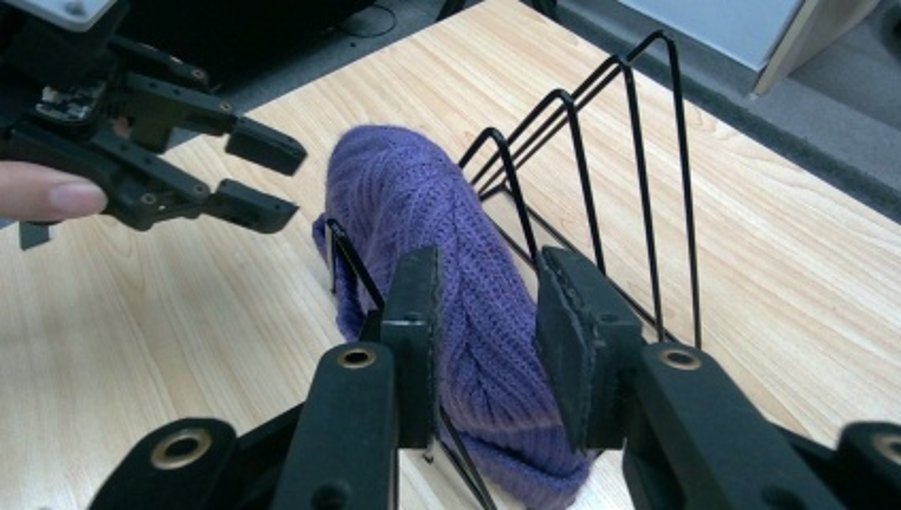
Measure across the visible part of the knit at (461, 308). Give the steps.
True size ≈ 17.9 cm
Endpoints: (340, 140), (585, 479)
Size in the image = sqrt((585 - 340)^2 + (479 - 140)^2) = 418 px
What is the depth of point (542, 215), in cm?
35.6
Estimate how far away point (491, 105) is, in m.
0.430
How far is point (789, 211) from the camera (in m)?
0.345
